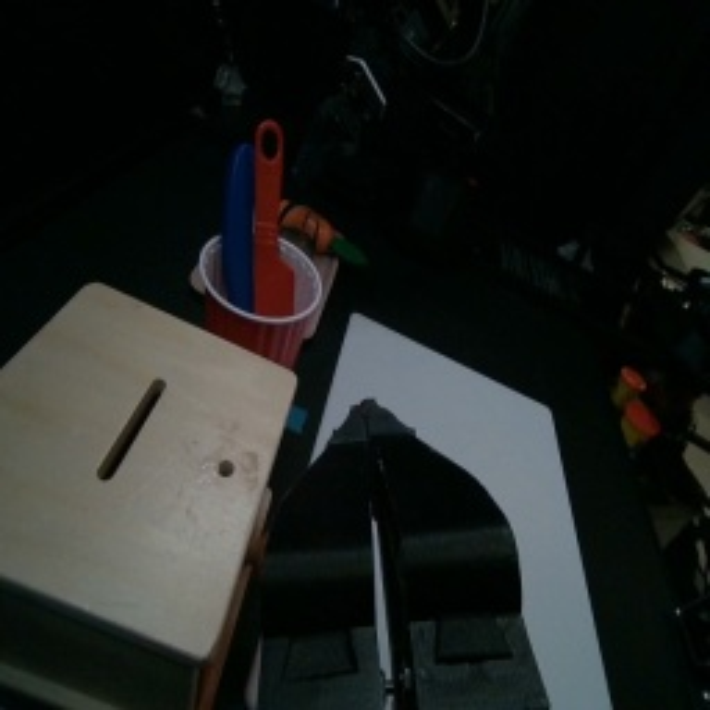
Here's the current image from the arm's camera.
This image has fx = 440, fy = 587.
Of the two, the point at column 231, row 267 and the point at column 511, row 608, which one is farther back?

point at column 231, row 267

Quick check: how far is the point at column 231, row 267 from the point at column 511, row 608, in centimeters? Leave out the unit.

22.0

